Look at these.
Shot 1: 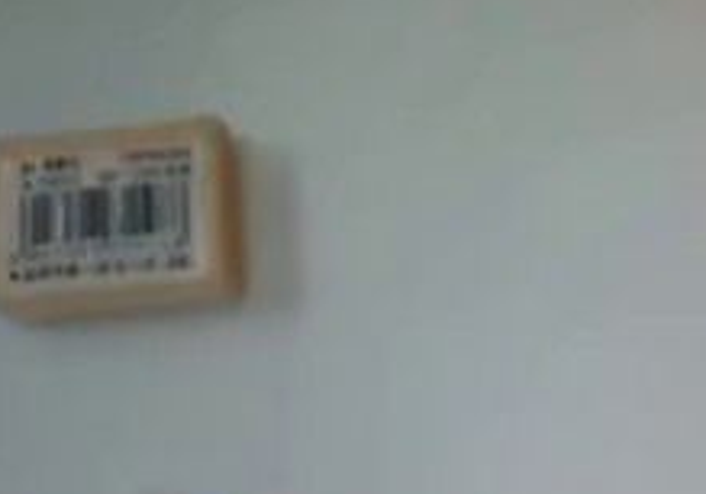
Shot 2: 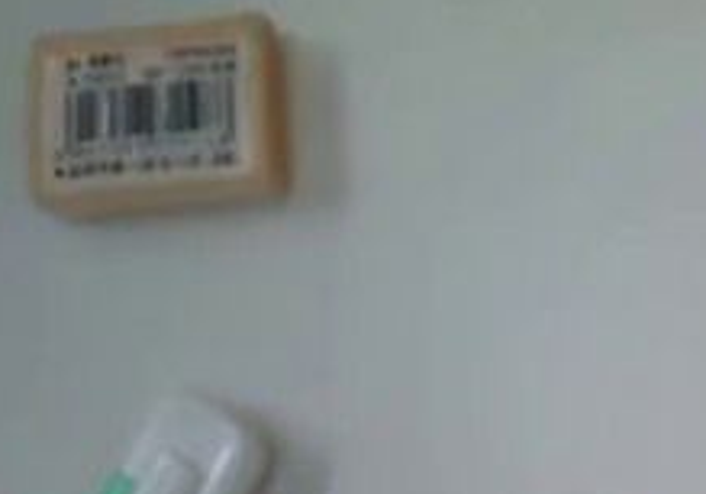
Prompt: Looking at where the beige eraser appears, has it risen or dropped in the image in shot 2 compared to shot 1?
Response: Risen

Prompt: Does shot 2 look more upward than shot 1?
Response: No

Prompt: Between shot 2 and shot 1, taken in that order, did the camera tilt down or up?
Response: Up

